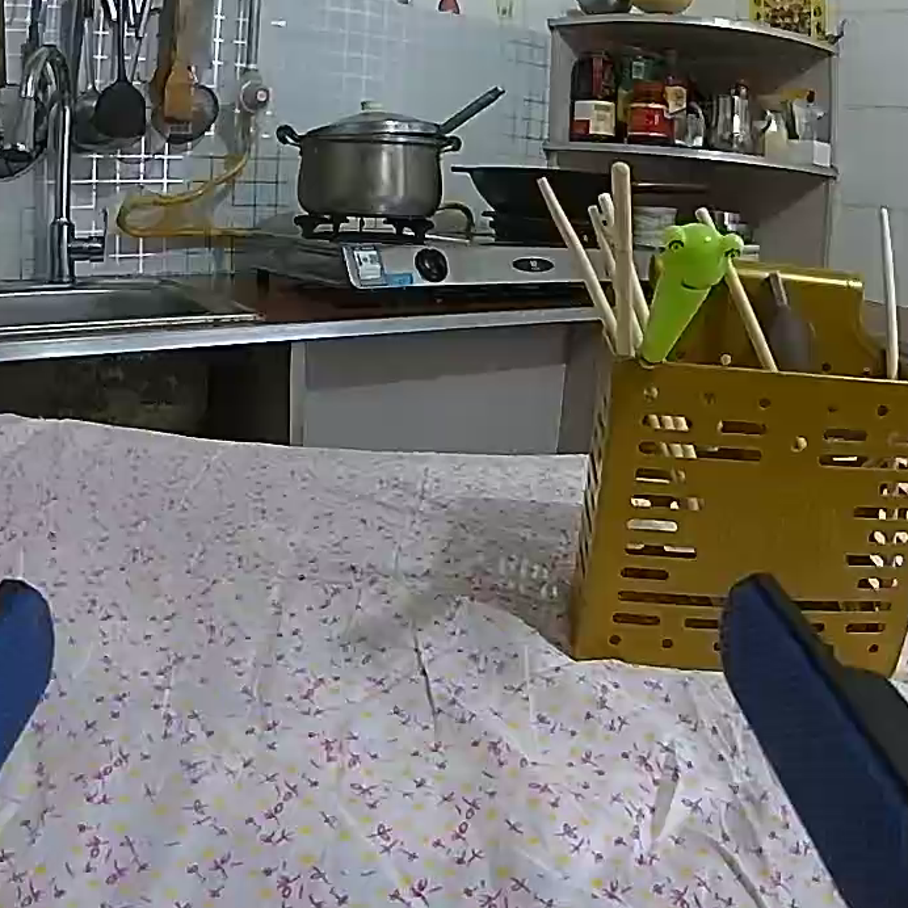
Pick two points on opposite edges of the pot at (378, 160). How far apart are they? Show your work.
True size ≈ 18.0 cm
Opposite edges: (390, 113), (406, 221)
Size in the image = √((406 - 390)² + (221 - 113)²) = 109 px
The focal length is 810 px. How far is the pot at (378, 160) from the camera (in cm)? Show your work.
Distance from the camera = focal length × true size / size in the image = 810 × 18.0 / 109 = 133.8 cm
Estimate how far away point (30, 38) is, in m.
1.278
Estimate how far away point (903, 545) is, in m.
0.283
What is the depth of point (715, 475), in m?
0.295
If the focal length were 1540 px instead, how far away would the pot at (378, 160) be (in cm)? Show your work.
Distance from the camera = focal length × true size / size in the image = 1540 × 18.0 / 109 = 254.3 cm
